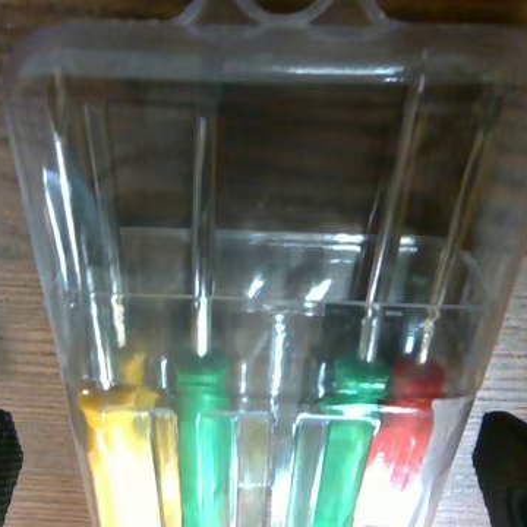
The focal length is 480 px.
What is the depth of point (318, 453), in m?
0.10
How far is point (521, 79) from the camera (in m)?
0.07
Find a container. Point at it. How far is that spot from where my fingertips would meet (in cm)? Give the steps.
Where the fingertips would meet: pixel (243, 436), depth ≈ 9.5 cm
Container: pixel (280, 161), depth ≈ 8.2 cm
Ahead = object depth - fingertip depth = 8.2 - 9.5 = -1.3 cm
Right of the fingertips ≈ 0.6 cm
Down from the fingertips ≈ -5.2 cm
Straight-line distance = sqrt(ahead^2 + right^2 + down^2) = sqrt((-1.3)^2 + 0.6^2 + (-5.2)^2) = 5.4 cm
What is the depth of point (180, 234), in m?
0.09
